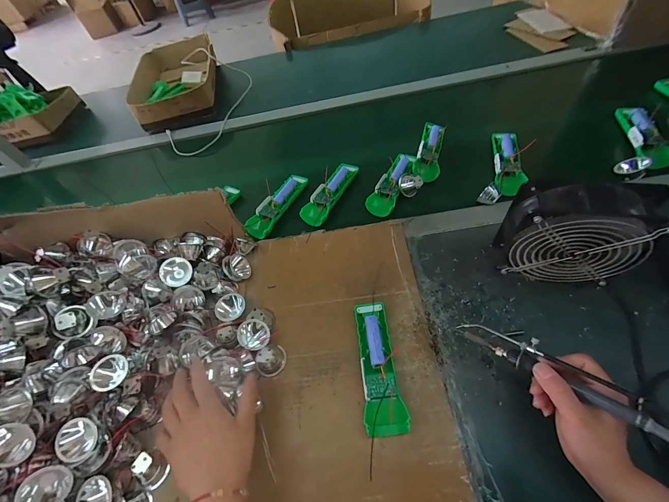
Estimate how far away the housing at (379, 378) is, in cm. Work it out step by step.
Edges: (372, 303), (389, 436)
Actual span ≈ 17.8 cm
Span in the image = √((389 - 372)² + (436 - 303)²) = 134 px
Focal length ≈ 300 px
Distance from the camera = focal length · actual span / span in the image = 300 · 17.8 / 134 = 39.9 cm
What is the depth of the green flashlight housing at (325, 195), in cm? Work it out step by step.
Edges: (351, 165), (306, 223)
Actual span ≈ 14.6 cm
Span in the image = √((351 - 306)² + (223 - 165)²) = 73 px
Distance from the camera = focal length · actual span / span in the image = 300 · 14.6 / 73 = 60.0 cm
